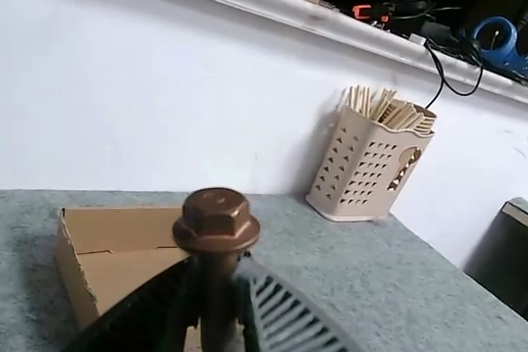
Please tell me whether the beige holder or the bolt is farther from the camera.
[A] the bolt
[B] the beige holder
B
Using depth, how far is the bolt at (215,226) from the ledge at (310,15)?
[A] 17.6 inches
[B] 10.7 inches
[C] 28.8 inches
A
How wide must the gripper open to fit around the beige holder?
[A] 50.7 inches
[B] 23.7 inches
[C] 5.2 inches
[D] 11.1 inches
C
In this picture, how far from the camera is the ledge?
[A] 36.4 inches
[B] 19.4 inches
B
